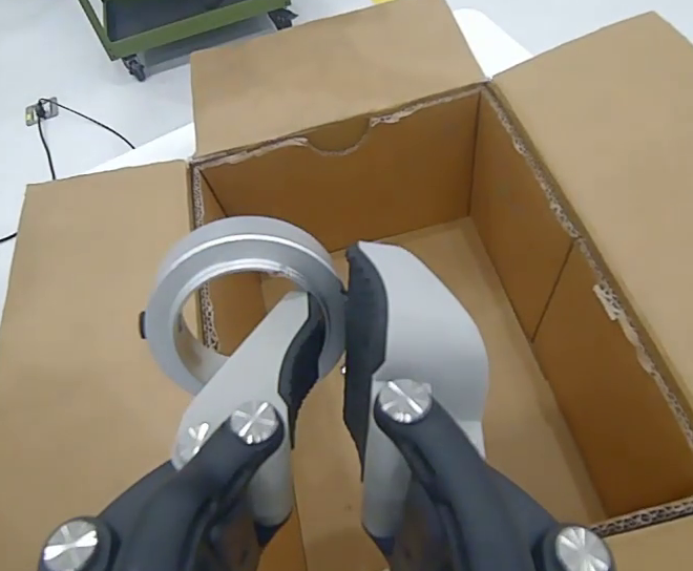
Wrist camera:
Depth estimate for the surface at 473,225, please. around 0.491 m
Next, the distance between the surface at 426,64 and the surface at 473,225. around 0.164 m
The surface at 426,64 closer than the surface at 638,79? nope
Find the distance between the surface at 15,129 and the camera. around 1.660 m
